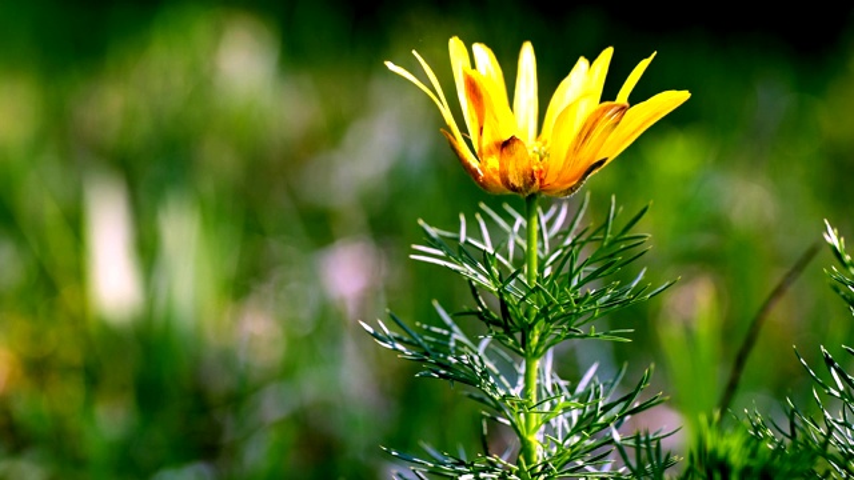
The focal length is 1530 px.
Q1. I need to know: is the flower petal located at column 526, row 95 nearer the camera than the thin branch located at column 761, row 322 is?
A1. Yes

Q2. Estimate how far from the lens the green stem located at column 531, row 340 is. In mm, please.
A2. Depth: 280 mm.

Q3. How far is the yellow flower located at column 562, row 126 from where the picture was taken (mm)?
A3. Approximately 265 mm.

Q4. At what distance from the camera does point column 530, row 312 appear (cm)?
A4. Estimated at 28.1 cm.

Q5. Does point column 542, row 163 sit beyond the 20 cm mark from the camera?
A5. Yes

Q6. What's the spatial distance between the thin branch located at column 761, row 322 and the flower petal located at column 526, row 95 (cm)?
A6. Estimated: 11.0 cm.

